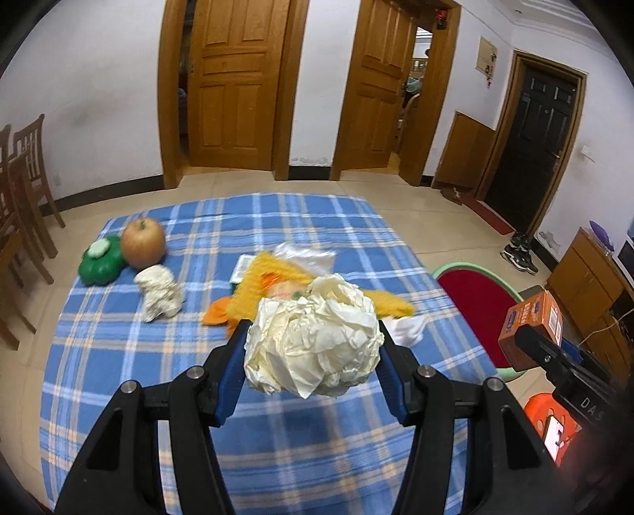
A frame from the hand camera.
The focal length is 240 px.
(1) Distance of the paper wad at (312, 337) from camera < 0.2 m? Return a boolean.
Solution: True
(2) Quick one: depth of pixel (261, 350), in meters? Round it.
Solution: Its depth is about 0.09 m.
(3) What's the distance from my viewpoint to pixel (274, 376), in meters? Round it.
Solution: The camera is 0.08 m from pixel (274, 376).
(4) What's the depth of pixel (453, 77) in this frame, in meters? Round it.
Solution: It's about 1.46 m away.
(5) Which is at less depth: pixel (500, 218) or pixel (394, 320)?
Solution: Pixel (394, 320), by the look of it.
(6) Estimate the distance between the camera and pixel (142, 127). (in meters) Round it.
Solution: Roughly 1.20 m from the viewpoint.
